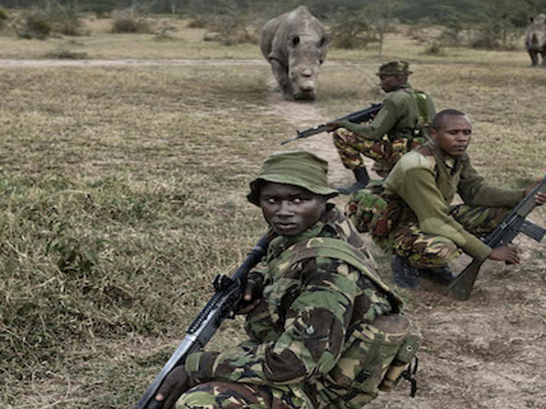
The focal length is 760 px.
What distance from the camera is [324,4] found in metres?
36.4

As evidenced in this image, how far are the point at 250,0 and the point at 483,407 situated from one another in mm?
41317

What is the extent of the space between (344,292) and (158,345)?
1.61 m

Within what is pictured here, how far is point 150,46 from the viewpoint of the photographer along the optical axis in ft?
76.4

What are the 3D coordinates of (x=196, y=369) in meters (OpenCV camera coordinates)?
(-0.25, 0.54, 2.50)

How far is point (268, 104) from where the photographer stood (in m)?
12.3

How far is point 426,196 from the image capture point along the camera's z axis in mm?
4254

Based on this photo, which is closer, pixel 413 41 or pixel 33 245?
pixel 33 245

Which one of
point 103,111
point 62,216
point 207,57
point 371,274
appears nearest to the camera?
point 371,274

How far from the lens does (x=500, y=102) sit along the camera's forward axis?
41.0ft

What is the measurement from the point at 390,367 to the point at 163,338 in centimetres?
149

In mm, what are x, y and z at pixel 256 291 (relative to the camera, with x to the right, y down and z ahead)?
(-56, 312, 2725)

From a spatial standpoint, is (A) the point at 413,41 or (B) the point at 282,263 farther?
(A) the point at 413,41

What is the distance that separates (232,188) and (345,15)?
20.6 meters

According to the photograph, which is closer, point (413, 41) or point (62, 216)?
point (62, 216)

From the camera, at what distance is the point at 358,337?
2.53m

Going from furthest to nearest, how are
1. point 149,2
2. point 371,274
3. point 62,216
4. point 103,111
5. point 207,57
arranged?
point 149,2, point 207,57, point 103,111, point 62,216, point 371,274

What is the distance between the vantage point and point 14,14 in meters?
34.0

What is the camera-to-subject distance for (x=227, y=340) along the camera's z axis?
3785mm

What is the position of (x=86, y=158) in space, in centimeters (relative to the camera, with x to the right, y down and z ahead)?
(-184, -45, 778)

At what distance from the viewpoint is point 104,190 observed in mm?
5874

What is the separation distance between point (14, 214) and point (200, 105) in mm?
7050

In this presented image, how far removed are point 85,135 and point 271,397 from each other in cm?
694
